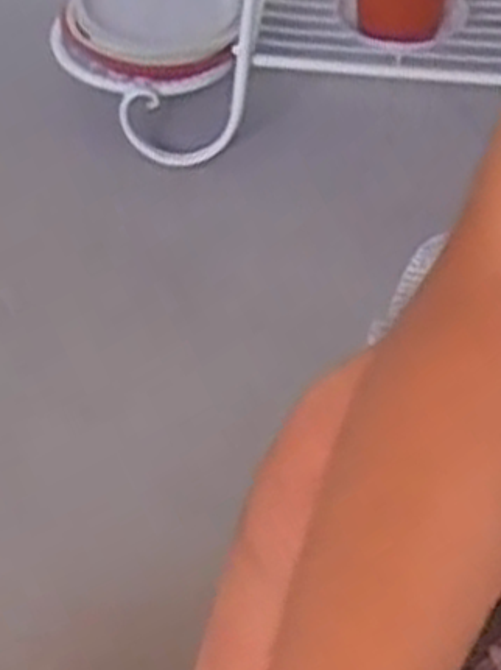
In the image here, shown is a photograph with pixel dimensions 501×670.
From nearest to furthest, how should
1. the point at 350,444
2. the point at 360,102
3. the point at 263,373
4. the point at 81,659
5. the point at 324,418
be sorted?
the point at 350,444 < the point at 324,418 < the point at 81,659 < the point at 263,373 < the point at 360,102

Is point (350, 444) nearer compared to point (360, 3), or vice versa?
point (350, 444)

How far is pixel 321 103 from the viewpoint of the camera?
1.197 metres

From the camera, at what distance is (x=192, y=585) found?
0.859 meters

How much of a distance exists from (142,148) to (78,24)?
135 millimetres

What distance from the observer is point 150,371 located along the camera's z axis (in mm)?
1069

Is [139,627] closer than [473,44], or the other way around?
[139,627]

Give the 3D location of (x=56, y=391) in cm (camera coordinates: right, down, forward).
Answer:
(-17.6, 5.2, 106.0)

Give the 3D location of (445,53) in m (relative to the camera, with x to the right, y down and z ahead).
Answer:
(0.193, -0.276, 1.188)

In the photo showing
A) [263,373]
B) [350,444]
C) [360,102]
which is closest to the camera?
[350,444]

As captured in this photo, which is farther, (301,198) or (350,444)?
(301,198)

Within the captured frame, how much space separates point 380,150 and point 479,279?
855mm

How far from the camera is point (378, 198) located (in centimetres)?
115.4

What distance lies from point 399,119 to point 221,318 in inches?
10.79

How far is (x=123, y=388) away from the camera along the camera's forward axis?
3.478ft

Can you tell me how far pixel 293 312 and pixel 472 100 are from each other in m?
0.289

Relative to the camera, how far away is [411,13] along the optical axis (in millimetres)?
1206

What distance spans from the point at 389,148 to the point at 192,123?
0.671ft

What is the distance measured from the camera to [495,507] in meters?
0.317

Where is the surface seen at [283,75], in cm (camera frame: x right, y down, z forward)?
(3.3, -25.6, 119.1)

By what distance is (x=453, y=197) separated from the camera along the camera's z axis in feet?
3.861

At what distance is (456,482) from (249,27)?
91.4 centimetres

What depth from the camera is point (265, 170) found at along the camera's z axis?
118.7 cm
